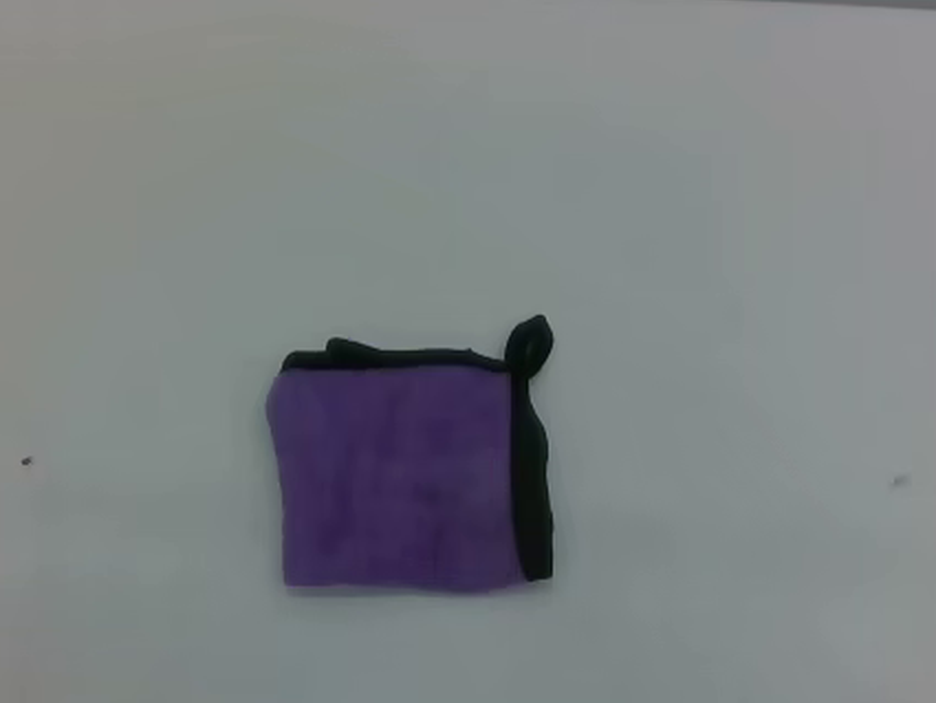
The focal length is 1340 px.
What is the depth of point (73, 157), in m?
0.67
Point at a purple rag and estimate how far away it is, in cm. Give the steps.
Location: (410, 452)
Edge pixels: (281, 479), (544, 451)
Span in pixels = √((544 - 281)² + (479 - 451)²) = 264 px
Physical span ≈ 11.4 cm
Depth = focal length · physical span / span in pixels = 1340 · 11.4 / 264 = 57.9 cm
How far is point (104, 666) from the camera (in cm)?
53.0
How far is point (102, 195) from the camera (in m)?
0.66
